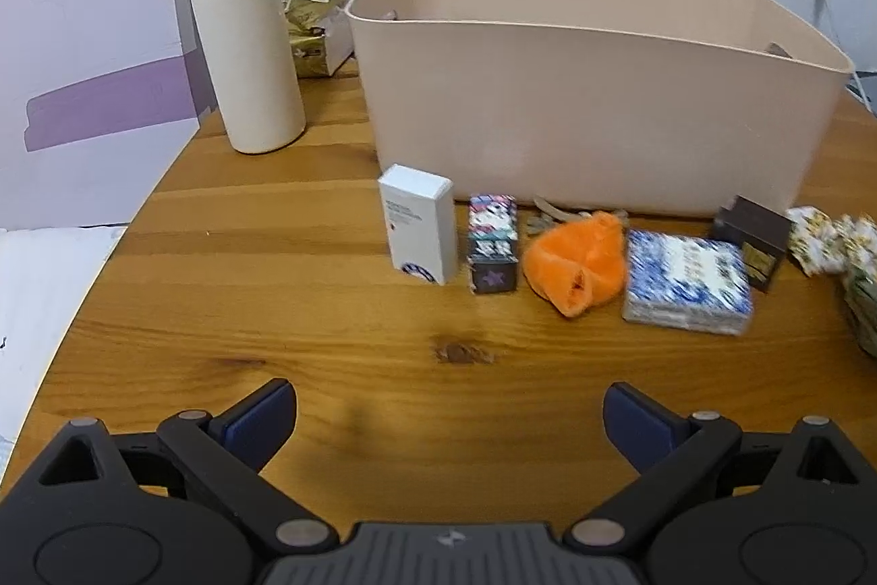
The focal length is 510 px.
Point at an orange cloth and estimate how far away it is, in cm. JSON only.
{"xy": [576, 265], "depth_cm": 23.5}
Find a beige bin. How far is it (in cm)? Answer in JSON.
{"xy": [572, 82], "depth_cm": 22.8}
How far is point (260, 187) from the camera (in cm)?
33.9
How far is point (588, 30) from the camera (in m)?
0.206
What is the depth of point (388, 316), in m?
0.250
